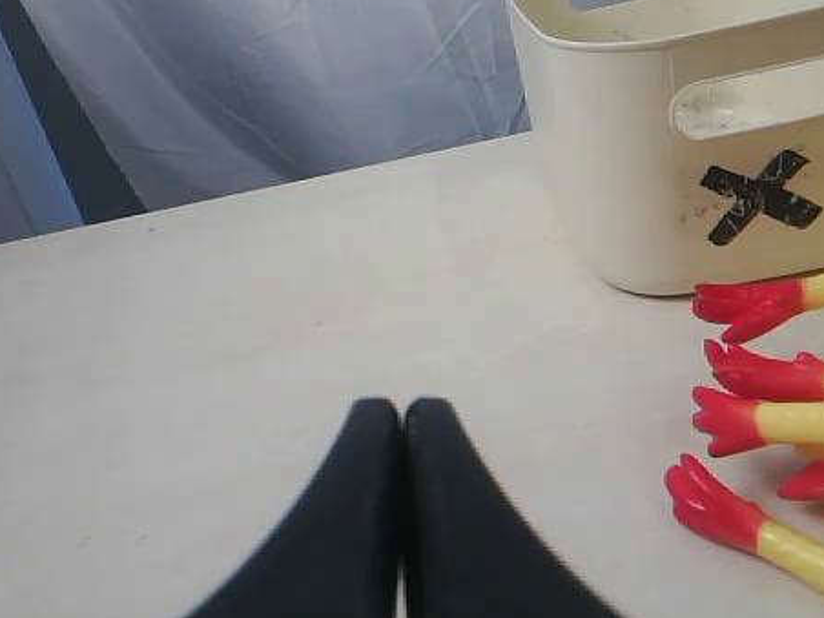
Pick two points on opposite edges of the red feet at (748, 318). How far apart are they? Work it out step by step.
Actual size ~ 2.0 cm
Endpoints: (747, 286), (750, 340)
Size in pixels = sqrt((750 - 747)**2 + (340 - 286)**2) = 54 px
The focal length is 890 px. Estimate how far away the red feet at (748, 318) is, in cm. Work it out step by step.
Depth = focal length * actual size / size in pixels = 890 * 2.0 / 54 = 33.0 cm
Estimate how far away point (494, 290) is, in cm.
51.1
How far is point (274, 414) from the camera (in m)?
0.453
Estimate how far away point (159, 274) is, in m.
0.611
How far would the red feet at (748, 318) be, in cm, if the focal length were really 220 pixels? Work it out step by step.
Depth = focal length * actual size / size in pixels = 220 * 2.0 / 54 = 8.1 cm
